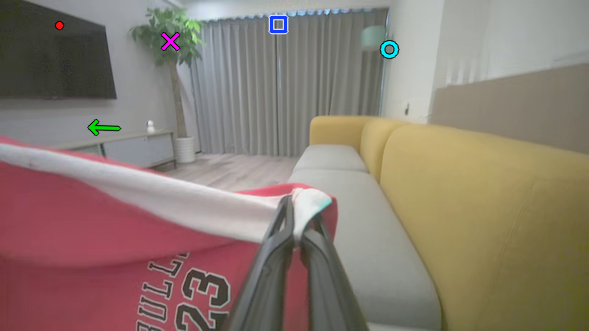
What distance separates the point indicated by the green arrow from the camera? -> 2.22m
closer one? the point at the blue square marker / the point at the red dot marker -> The point at the red dot marker
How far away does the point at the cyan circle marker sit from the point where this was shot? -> 2.88m
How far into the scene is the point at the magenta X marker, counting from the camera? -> 2.72m
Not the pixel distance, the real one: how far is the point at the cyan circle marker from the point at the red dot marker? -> 3.42m
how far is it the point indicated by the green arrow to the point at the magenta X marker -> 1.39m
